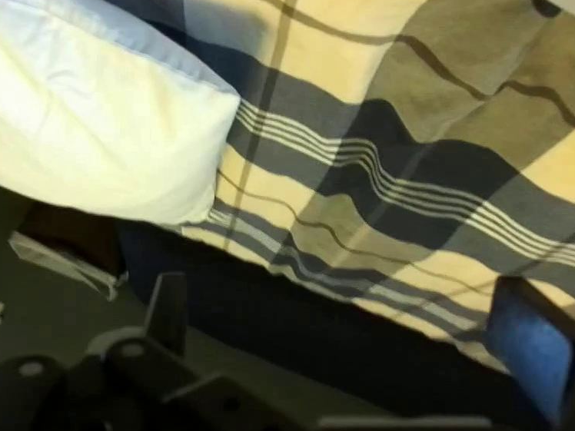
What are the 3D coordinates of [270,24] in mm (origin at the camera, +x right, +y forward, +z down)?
(-13, 407, -136)

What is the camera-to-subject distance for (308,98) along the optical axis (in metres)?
0.469

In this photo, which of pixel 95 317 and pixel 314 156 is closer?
pixel 314 156

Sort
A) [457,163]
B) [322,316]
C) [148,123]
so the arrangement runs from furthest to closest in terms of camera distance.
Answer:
[322,316], [457,163], [148,123]

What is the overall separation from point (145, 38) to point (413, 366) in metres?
1.205

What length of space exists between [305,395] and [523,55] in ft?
6.618

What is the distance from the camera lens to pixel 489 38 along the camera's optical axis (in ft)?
1.177

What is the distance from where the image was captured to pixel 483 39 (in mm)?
360

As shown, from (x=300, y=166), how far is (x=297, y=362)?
1554 mm

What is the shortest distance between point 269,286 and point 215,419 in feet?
4.185

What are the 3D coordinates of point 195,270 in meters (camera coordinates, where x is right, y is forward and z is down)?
(-0.249, 1.505, 0.150)

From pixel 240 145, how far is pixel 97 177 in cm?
15.0

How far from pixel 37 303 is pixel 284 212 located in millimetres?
2019

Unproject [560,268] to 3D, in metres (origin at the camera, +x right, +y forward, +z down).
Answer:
(0.262, 0.576, 0.052)

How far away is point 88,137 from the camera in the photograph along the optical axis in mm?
446

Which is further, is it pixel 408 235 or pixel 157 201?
pixel 408 235

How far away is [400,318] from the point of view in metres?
0.895

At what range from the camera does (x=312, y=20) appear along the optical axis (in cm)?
39.1

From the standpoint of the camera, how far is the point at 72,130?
44.7 centimetres

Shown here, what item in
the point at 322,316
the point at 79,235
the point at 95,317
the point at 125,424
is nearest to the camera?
the point at 125,424

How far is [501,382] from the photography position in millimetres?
1192

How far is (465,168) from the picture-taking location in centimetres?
48.9
